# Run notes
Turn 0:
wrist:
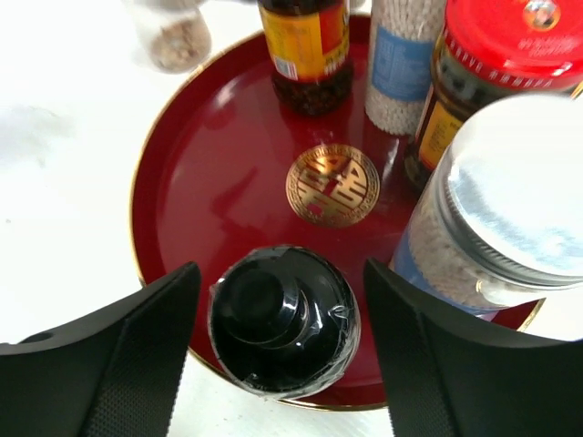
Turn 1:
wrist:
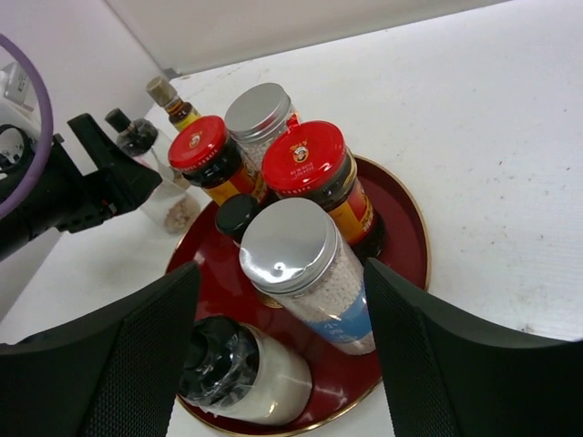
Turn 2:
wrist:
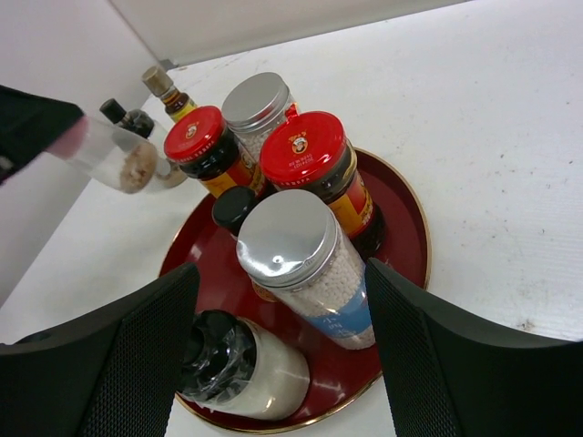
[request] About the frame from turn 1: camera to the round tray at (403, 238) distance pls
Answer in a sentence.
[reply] It's 338 mm away.
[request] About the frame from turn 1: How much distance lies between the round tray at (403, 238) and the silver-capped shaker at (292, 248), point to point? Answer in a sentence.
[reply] They're about 176 mm apart.
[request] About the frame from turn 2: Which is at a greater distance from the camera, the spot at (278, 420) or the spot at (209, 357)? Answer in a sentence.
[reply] The spot at (278, 420) is further.
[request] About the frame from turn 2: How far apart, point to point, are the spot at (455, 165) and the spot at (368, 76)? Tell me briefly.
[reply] Close to 203 mm.
